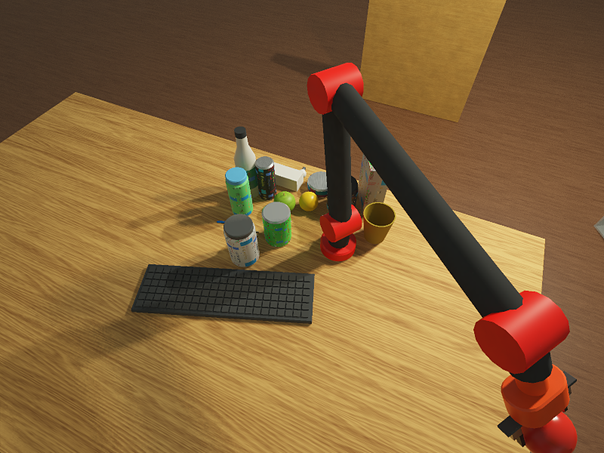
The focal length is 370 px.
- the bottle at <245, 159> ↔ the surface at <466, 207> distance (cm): 140.1
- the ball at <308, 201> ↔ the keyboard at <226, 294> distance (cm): 34.1
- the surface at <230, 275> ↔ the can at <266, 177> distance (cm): 28.9
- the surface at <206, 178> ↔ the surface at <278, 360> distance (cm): 62.3
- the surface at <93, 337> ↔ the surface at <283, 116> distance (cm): 190.7
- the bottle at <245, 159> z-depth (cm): 99.4
